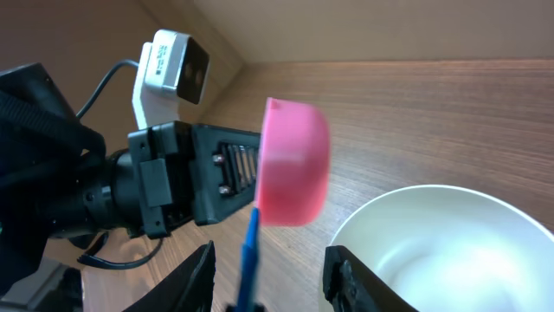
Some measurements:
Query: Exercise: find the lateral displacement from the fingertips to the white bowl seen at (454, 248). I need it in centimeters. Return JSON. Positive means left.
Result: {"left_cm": -16.0}
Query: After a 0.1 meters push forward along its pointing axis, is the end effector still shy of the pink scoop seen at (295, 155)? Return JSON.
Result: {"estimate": false}
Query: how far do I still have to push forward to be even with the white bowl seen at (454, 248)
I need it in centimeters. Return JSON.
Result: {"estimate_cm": 12.0}
